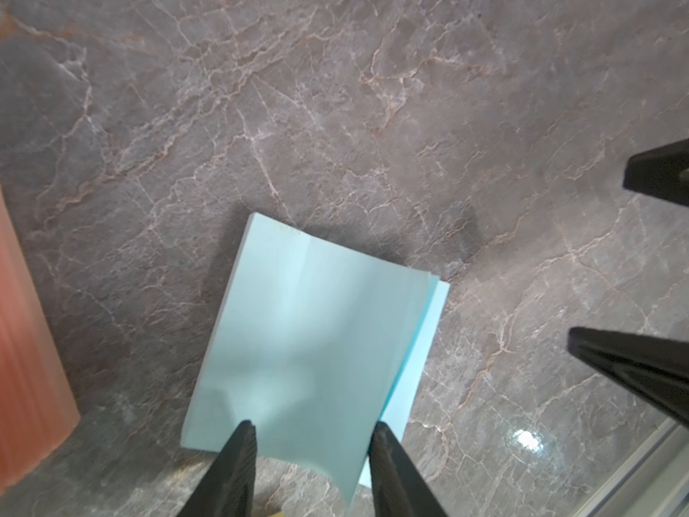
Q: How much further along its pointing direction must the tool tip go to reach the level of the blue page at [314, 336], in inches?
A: 1 in
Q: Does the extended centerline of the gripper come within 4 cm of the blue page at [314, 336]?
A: yes
